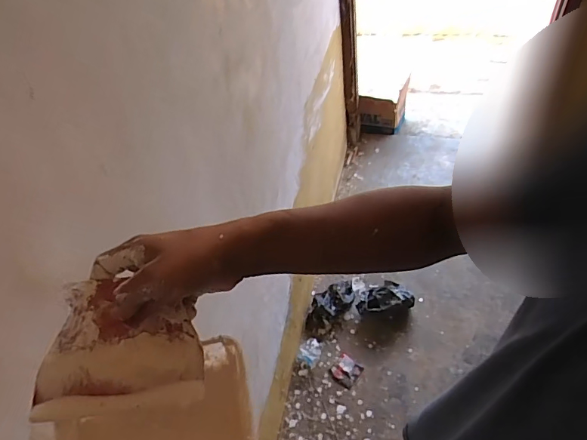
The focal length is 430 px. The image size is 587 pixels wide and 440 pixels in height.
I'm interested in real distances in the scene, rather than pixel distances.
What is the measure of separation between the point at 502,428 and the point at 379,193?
0.218 m

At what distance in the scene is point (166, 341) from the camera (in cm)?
36.4

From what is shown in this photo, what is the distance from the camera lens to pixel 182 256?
0.347 meters

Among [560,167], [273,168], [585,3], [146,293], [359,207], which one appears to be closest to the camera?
[146,293]

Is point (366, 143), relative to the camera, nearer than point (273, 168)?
No

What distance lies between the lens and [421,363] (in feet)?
4.742

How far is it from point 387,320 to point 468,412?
4.018ft

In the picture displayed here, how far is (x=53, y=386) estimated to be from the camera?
34.6 cm

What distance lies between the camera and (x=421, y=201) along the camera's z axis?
1.378 ft

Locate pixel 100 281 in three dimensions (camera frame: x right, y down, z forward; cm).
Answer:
(-16.8, 5.3, 38.6)

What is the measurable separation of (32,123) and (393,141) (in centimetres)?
194.8

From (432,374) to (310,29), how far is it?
1.178m

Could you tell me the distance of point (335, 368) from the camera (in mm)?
1467

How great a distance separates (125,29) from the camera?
48.8 centimetres

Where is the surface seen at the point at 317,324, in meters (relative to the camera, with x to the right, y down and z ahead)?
(0.089, 0.376, 1.553)

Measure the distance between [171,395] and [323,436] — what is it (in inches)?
45.28

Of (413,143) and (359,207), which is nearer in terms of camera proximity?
(359,207)

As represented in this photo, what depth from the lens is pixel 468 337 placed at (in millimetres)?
1473

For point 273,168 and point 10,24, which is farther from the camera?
point 273,168

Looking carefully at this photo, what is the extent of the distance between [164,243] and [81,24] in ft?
0.835

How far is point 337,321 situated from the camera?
1552mm

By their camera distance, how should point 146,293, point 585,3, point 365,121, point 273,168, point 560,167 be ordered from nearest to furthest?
point 146,293 < point 273,168 < point 585,3 < point 560,167 < point 365,121

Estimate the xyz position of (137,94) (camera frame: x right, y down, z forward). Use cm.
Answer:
(-19.0, -15.4, 52.8)
